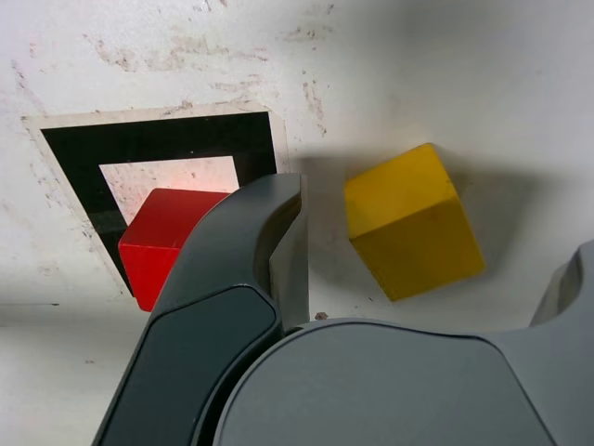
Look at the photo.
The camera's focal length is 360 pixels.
<question>Let's figure out how wide the yellow cube at (411, 234) is. Round it.</question>
<answer>4 cm</answer>
<question>how long is the thing, the yellow cube at (411, 234)
Round it.</question>
<answer>6 cm</answer>
<question>How far apart, point to point, are the red cube at (149, 246) and the yellow cube at (411, 234)? Round it.</question>
<answer>10 cm</answer>
